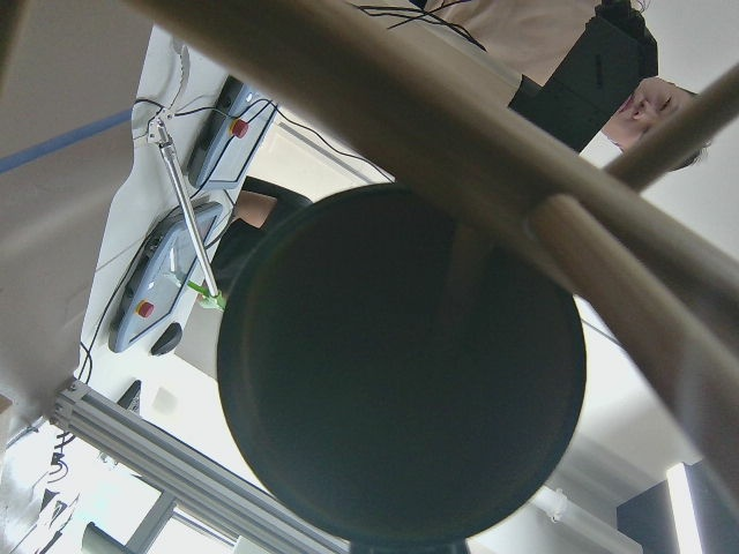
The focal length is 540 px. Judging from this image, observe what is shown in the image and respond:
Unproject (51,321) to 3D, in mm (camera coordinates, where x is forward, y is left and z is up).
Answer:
(506, 301, -39)

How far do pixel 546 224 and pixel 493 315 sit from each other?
0.046 m

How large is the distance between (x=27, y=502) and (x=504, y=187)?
907mm

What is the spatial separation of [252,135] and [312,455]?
0.948m

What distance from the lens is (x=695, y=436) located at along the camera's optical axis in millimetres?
65

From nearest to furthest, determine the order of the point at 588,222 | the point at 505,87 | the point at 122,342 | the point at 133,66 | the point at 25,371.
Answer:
1. the point at 588,222
2. the point at 133,66
3. the point at 25,371
4. the point at 505,87
5. the point at 122,342

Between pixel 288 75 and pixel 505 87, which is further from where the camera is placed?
pixel 505 87

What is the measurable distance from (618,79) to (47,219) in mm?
827

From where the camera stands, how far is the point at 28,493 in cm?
74.8

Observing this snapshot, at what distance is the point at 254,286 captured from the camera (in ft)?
0.444

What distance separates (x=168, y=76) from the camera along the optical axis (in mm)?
665

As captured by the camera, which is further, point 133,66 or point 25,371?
point 25,371

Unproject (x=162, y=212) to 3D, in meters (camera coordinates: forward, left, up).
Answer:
(0.910, 0.352, 0.114)

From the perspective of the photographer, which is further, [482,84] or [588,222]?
[482,84]

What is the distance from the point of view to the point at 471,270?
0.135 meters

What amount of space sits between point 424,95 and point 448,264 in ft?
0.155

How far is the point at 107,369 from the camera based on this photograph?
3.714ft

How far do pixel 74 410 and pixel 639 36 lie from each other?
94.8 centimetres

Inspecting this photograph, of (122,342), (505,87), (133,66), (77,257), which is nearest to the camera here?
(133,66)

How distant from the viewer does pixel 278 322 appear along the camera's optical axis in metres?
0.142

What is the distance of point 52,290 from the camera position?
0.471 metres

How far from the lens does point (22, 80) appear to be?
0.297m

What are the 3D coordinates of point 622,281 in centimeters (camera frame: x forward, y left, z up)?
(8.3, -3.9, 0.0)
